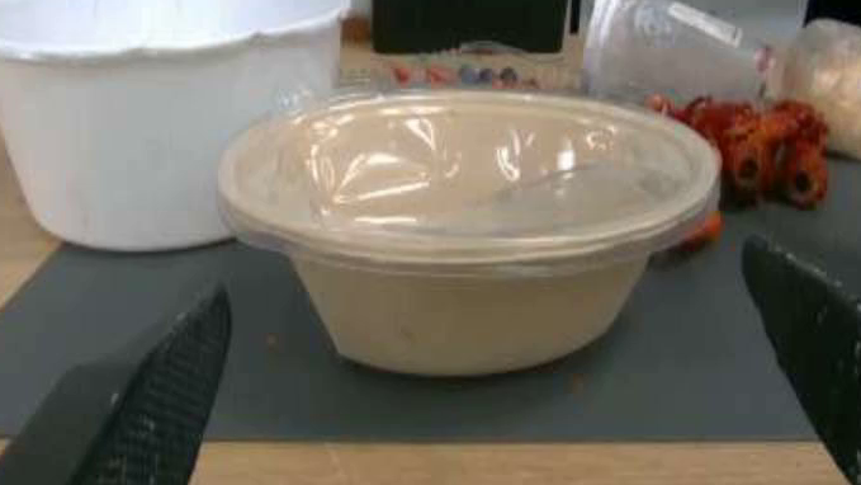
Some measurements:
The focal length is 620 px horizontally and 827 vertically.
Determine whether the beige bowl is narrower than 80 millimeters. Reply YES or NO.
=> NO.
